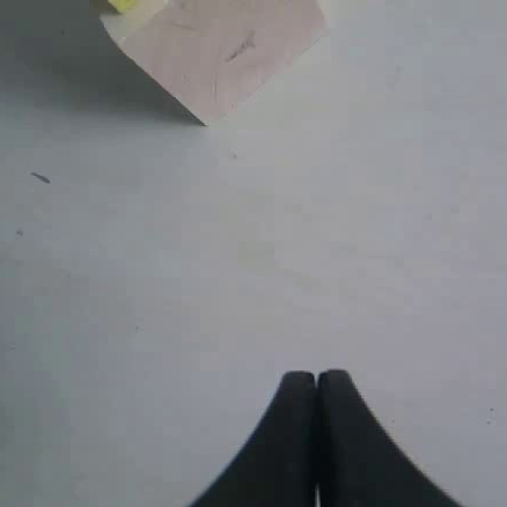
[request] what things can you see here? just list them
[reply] a pale pinkish object with a bit of yellow, a white surface, dark gripper fingers
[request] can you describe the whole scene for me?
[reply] a mostly bare, whitish surface with a few small dark marks fills the view. a pale pinkish object with a pointed corner and a bit of yellow is cut off by the top edge, left of centre. two dark gripper fingers come in from the bottom, close together.
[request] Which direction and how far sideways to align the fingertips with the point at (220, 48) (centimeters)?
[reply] 3.9 cm to the left
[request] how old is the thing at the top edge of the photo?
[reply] can't tell from the photo
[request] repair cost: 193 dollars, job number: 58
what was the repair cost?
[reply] 193 dollars
